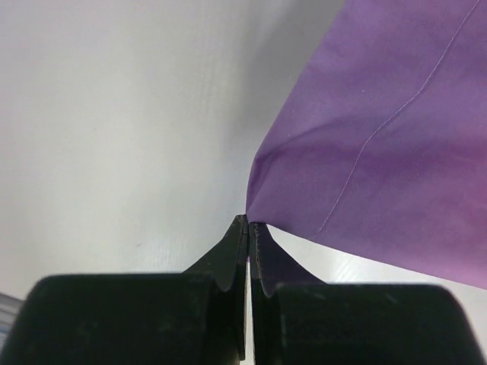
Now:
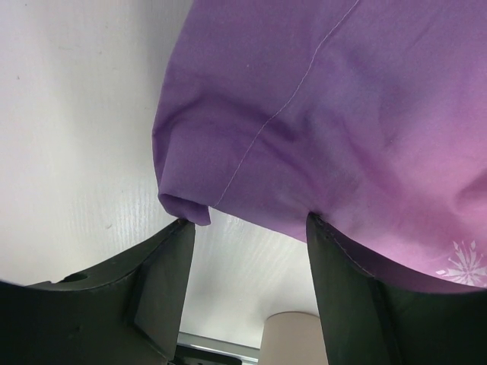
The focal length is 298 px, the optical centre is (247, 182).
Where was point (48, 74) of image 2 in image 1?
[112, 126]
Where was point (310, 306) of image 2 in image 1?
hidden
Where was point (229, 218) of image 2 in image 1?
hidden
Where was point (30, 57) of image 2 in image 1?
[103, 116]
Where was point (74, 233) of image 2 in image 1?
[110, 249]
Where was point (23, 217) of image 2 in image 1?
[73, 234]
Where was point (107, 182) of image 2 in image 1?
[141, 206]
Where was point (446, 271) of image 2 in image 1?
hidden
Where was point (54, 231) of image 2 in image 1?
[94, 248]
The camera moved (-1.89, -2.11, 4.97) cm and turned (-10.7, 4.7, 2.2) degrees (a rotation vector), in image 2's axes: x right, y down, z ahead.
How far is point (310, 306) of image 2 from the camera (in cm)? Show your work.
In image 1: hidden, so can't triangulate
Estimated depth ~ 25.5 cm
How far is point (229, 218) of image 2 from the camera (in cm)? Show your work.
In image 1: hidden, so can't triangulate
Estimated depth ~ 18.9 cm
